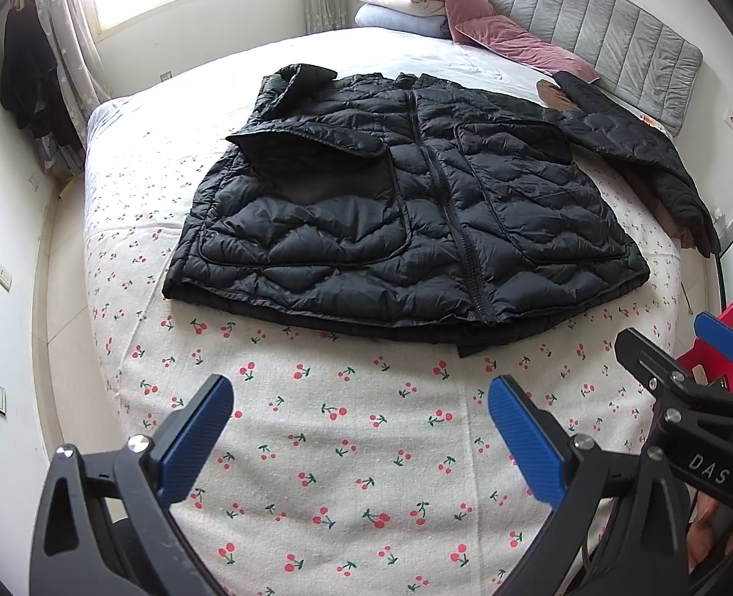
Please report the distance between the lens and pixel (284, 412). Use centimeters. No need to be exact.
=> 20
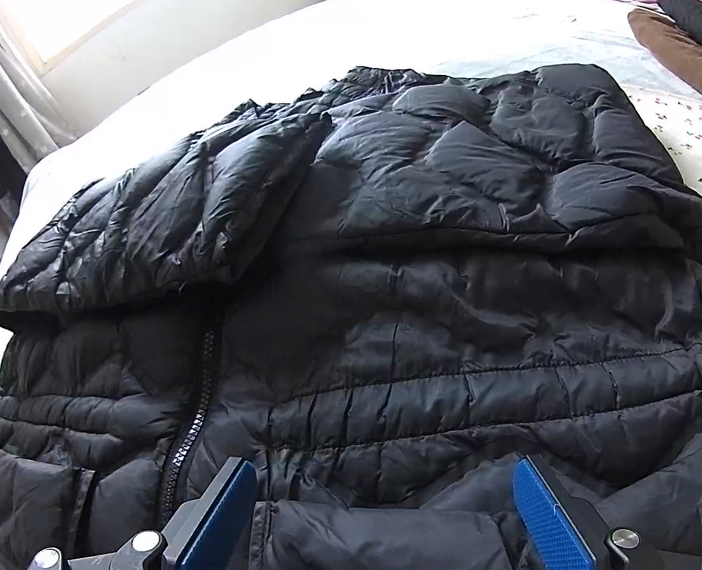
Please report the distance between the lens and pixel (193, 104). Use centimeters. No need to be exact.
=> 60
